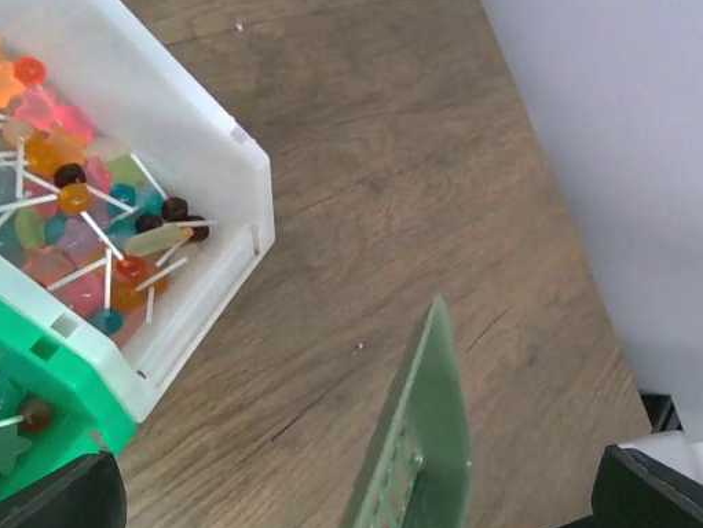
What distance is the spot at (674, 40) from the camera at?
Around 49.7cm

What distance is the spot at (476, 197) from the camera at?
Around 48.4cm

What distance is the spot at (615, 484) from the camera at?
Around 8.6cm

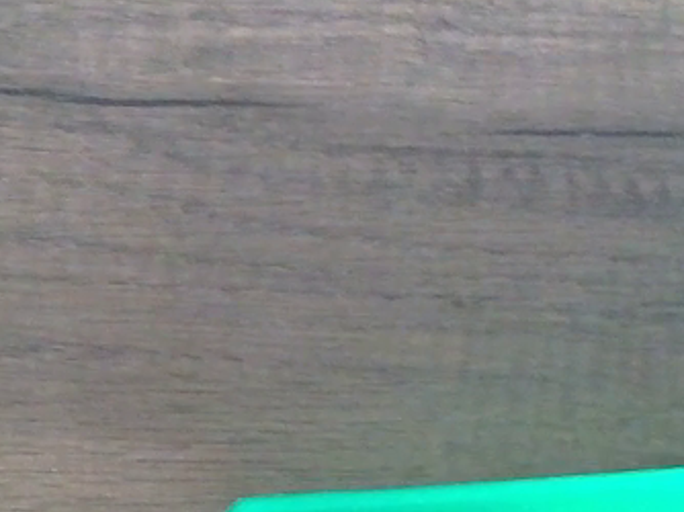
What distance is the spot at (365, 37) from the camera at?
Around 18.6cm

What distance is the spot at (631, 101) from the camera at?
Around 19.8cm

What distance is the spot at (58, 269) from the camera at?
Around 15.6cm

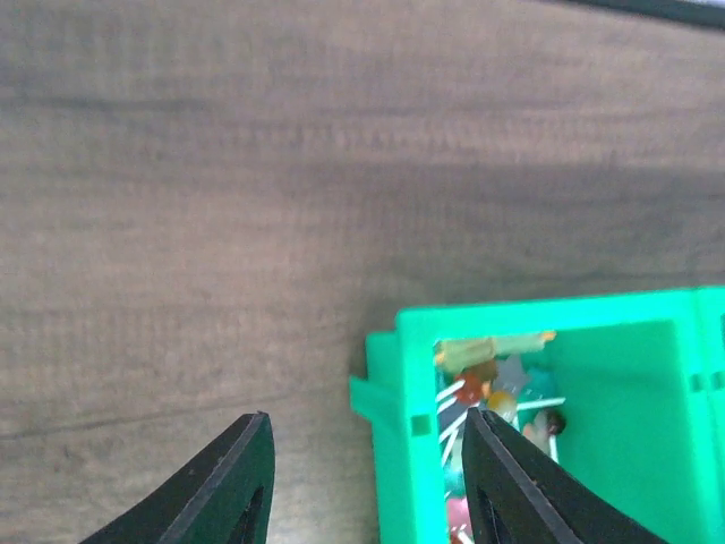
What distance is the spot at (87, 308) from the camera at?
Around 18.1cm

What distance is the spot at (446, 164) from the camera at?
Around 23.4cm

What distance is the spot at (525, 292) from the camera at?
Around 23.9cm

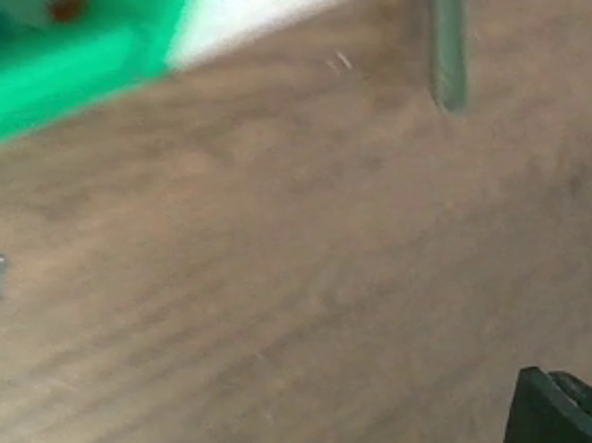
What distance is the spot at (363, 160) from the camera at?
Around 39.9cm

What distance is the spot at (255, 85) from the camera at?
Around 35.1cm

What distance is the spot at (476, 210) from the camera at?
Around 46.0cm

